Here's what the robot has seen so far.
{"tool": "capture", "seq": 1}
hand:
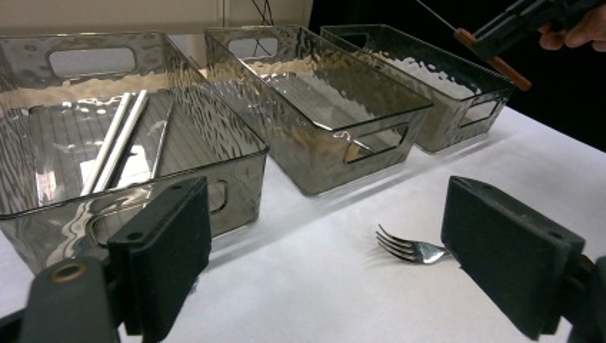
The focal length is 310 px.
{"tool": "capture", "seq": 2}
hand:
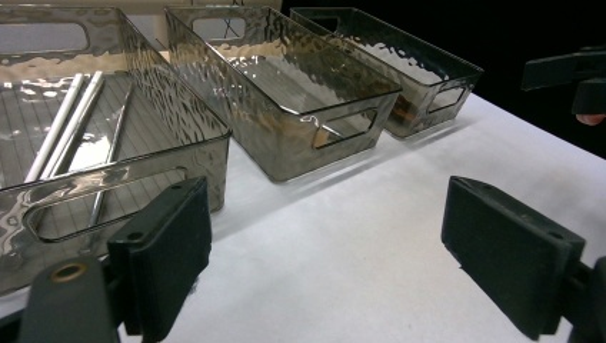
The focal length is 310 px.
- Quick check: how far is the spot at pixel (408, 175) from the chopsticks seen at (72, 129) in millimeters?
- approximately 334 mm
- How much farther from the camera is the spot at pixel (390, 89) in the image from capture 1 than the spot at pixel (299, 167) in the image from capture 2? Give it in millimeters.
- 68 mm
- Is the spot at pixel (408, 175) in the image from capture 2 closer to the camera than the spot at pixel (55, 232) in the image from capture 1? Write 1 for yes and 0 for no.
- 0
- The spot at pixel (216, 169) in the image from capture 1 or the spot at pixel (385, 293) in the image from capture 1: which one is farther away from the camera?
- the spot at pixel (385, 293) in the image from capture 1
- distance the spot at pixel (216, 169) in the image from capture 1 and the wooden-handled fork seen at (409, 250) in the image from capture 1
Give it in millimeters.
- approximately 175 mm
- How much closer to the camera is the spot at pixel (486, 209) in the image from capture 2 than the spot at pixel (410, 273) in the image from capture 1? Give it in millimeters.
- 179 mm
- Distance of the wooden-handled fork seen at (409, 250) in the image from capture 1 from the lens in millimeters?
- approximately 264 mm
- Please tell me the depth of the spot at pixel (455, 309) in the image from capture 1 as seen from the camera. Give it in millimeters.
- approximately 229 mm
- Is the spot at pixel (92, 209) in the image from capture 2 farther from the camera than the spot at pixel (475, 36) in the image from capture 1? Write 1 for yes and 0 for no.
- 0
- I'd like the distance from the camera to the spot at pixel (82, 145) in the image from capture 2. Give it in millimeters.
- approximately 275 mm
